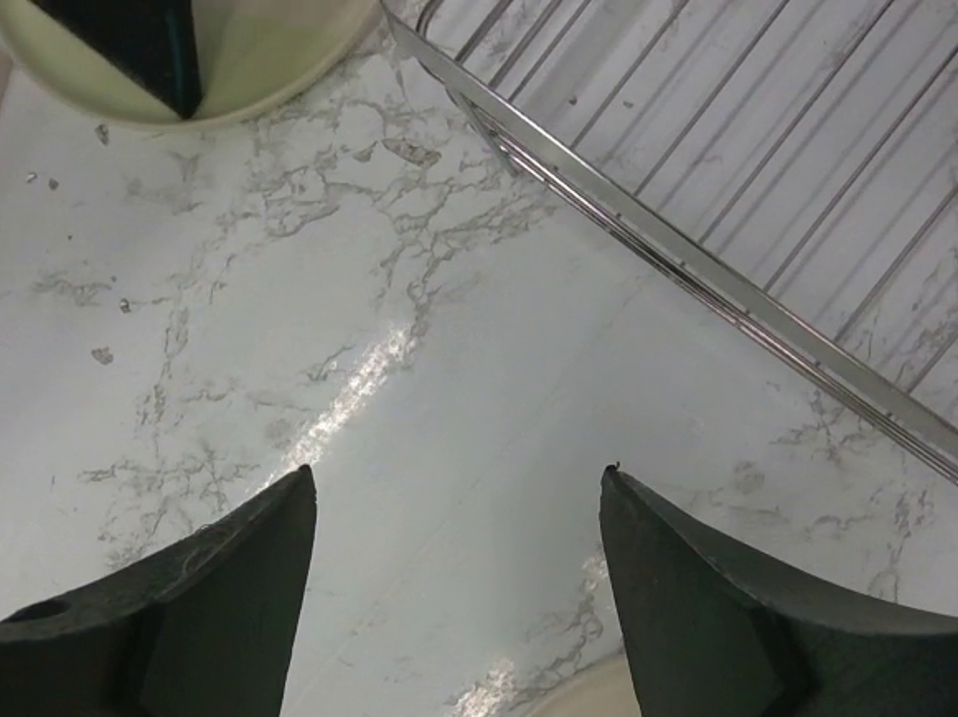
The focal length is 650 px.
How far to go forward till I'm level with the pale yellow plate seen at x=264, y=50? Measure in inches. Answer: 8.9in forward.
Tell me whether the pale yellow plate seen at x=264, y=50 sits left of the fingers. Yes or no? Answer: yes
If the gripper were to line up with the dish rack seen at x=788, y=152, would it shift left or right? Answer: Looks like right.
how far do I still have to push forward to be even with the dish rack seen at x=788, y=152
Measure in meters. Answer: Estimated 0.161m.
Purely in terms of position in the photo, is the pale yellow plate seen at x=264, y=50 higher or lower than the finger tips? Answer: In the photo, the pale yellow plate seen at x=264, y=50 appears higher than the finger tips.
